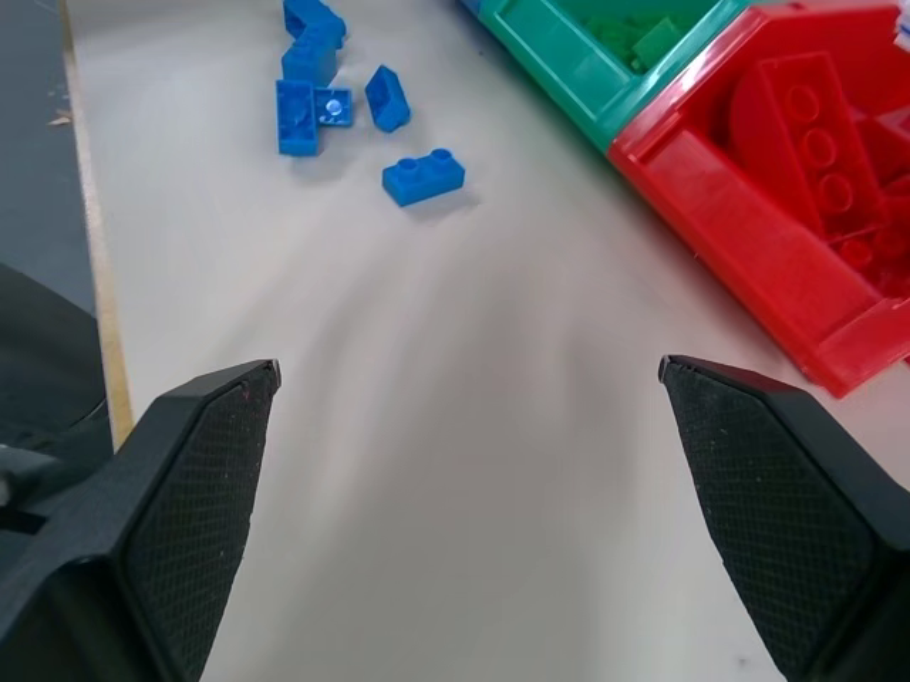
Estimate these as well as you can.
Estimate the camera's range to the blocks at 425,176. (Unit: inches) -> 9.0 inches.
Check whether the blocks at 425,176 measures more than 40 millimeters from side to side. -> No.
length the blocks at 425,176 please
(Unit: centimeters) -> 3.3 centimeters.
